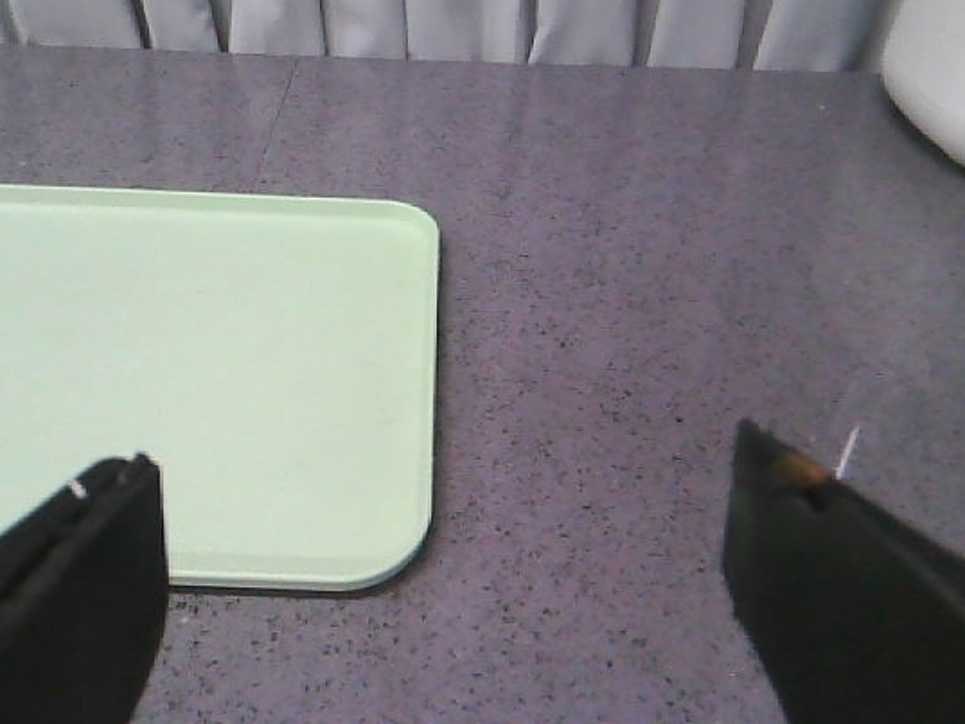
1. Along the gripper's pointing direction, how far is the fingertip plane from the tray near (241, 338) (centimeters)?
30.6 centimeters
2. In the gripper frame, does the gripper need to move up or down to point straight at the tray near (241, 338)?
down
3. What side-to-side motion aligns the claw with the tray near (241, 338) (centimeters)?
left by 9.6 centimeters
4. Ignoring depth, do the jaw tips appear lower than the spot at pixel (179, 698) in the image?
no
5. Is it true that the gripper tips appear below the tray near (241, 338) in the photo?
yes
